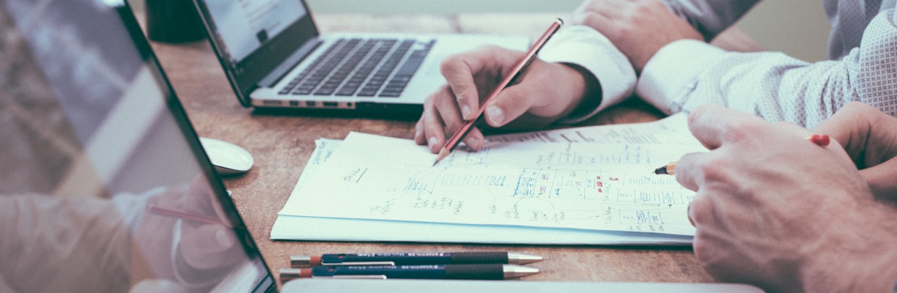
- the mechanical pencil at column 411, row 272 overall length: 14.0 centimetres
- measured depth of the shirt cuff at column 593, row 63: 59.2 centimetres
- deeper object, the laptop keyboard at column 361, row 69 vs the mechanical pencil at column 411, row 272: the laptop keyboard
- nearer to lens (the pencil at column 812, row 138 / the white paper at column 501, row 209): the pencil
